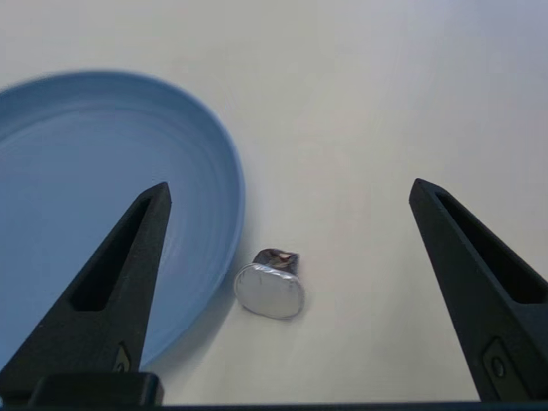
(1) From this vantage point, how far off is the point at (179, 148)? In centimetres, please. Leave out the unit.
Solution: 23.4
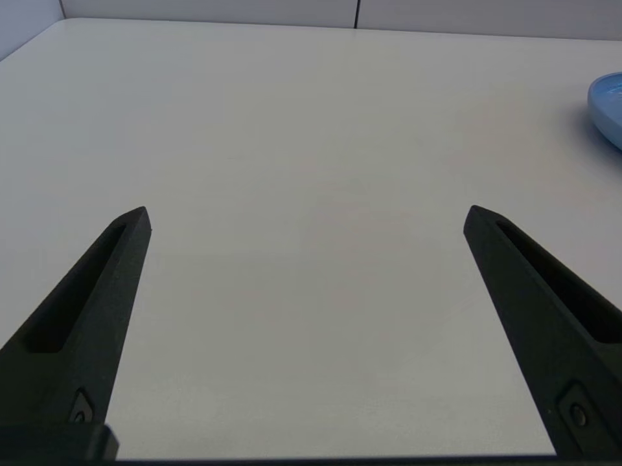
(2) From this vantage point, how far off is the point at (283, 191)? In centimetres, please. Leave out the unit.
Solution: 29.6
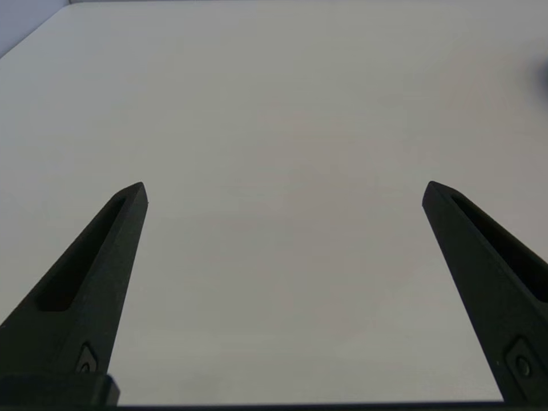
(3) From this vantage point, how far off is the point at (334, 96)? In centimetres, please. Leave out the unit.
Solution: 35.2
